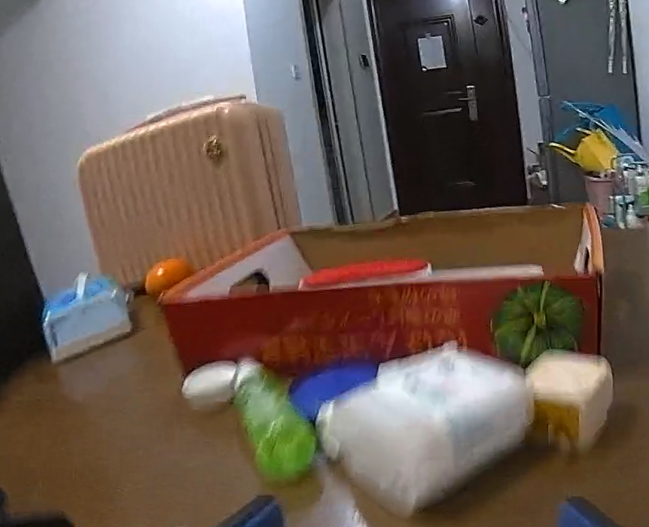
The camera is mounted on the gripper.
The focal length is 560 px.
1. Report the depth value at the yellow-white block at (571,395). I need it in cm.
24.4 cm
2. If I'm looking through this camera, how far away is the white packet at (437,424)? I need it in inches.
9.1 in
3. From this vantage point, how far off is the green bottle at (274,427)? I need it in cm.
28.4 cm
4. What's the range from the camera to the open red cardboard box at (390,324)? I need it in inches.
14.1 in
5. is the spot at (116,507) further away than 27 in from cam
No
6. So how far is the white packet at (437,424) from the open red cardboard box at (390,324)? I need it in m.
0.130 m
